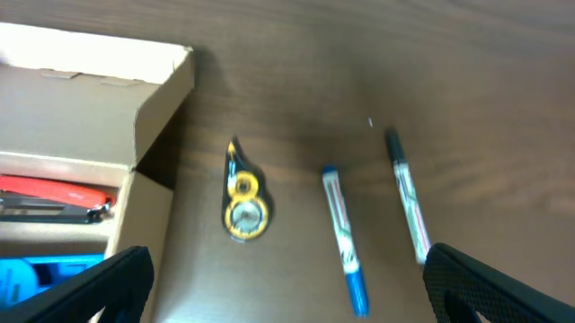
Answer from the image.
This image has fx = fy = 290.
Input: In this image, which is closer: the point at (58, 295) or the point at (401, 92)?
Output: point at (58, 295)
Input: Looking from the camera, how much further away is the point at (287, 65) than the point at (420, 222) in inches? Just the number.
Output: 1.9
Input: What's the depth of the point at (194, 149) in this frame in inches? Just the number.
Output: 11.7
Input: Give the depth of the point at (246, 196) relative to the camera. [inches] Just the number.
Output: 10.9
